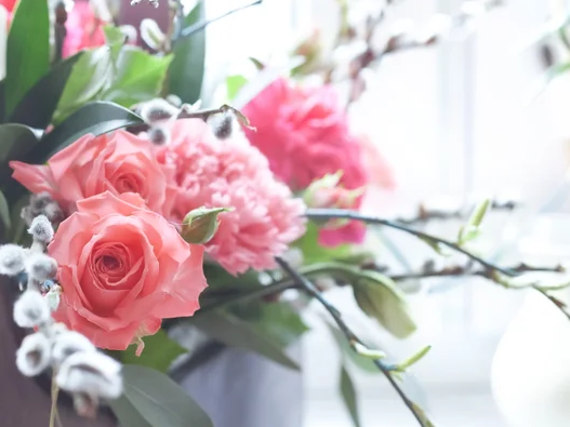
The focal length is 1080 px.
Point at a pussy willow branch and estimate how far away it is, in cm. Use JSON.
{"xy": [432, 239], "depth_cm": 54.5}
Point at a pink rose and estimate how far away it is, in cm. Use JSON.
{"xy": [100, 171], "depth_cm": 47.7}
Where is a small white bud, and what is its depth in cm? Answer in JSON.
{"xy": [91, 375], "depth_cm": 36.0}
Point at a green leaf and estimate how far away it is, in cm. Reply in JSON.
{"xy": [27, 42], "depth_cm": 53.3}
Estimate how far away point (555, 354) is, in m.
0.66
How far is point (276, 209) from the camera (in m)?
0.53
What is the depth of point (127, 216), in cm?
45.3
